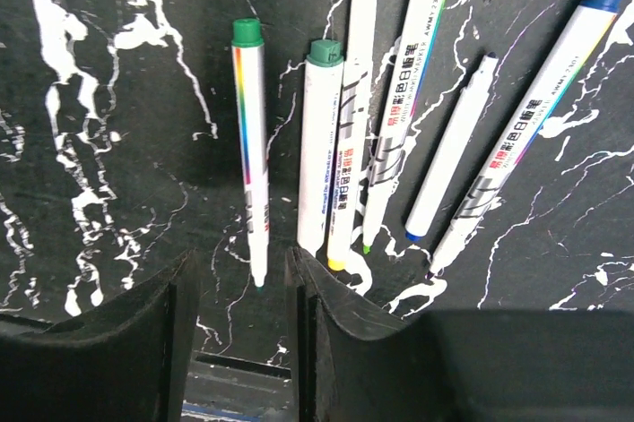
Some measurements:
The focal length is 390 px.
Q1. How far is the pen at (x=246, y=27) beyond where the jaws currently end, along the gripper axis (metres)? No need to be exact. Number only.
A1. 0.05

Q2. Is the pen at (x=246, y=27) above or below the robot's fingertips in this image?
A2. above

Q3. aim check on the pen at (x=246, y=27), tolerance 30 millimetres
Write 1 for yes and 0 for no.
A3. 0

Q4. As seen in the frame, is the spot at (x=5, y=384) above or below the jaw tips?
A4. below

